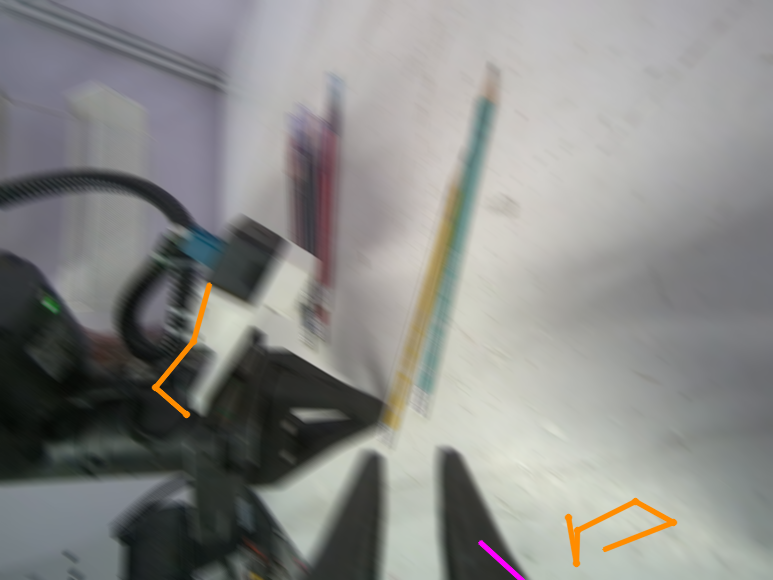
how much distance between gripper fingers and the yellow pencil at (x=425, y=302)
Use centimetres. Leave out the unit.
11.3

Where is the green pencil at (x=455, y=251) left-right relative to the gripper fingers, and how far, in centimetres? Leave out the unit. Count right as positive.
2.6

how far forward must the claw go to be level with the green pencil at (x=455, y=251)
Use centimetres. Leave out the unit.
10.6

